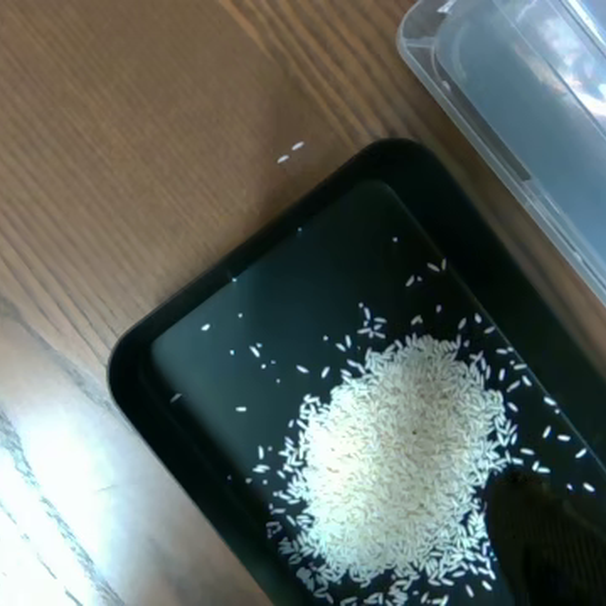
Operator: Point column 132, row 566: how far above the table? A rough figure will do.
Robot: 0 inches
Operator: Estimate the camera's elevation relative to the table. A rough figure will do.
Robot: 11 inches
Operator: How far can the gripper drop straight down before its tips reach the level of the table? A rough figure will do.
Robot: 8 inches
